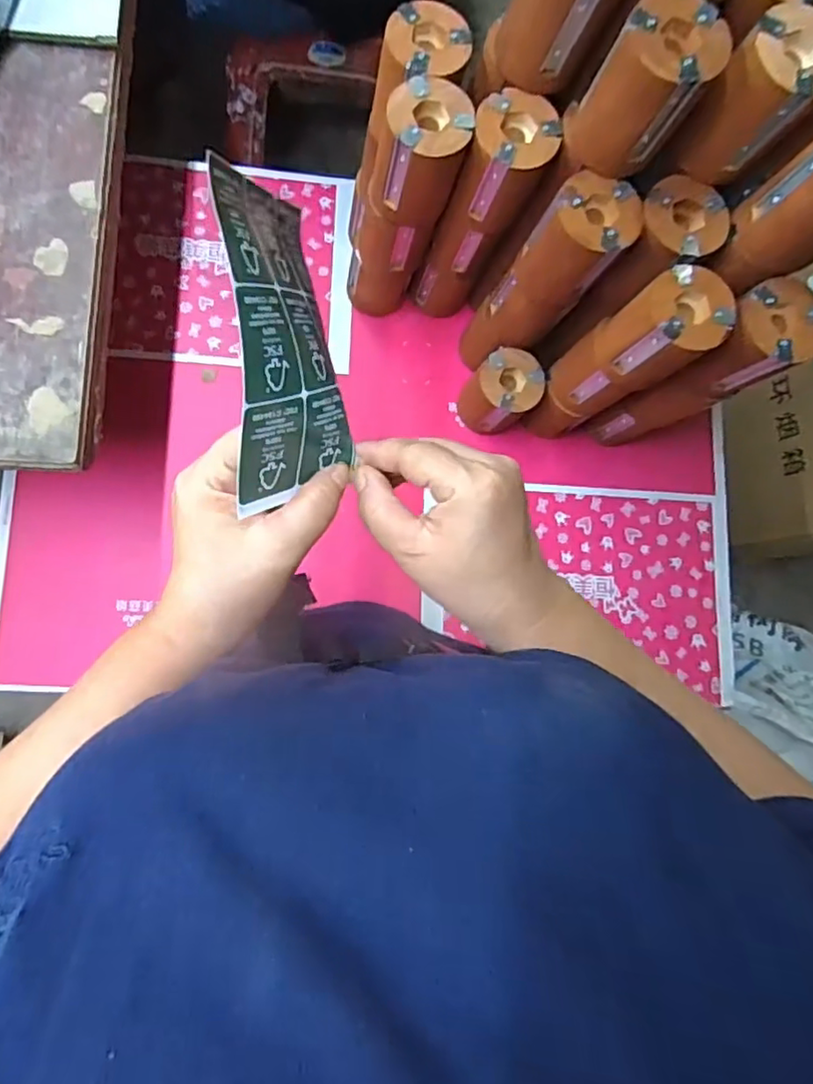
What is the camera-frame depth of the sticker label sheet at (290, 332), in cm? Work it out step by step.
Opposite edges: (214, 152), (247, 517)
True size across the view ≈ 15.5 cm
Apparent size = √((247 - 214)² + (517 - 152)²) = 366 px
Focal length ≈ 620 px
Depth = focal length · true size / apparent size = 620 · 15.5 / 366 = 26.3 cm
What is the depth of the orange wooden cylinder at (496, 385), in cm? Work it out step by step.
Opposite edges: (534, 357), (465, 427)
True size across the view ≈ 12.2 cm
Apparent size = √((534 - 465)² + (427 - 357)²) = 98 px
Depth = focal length · true size / apparent size = 620 · 12.2 / 98 = 77.2 cm
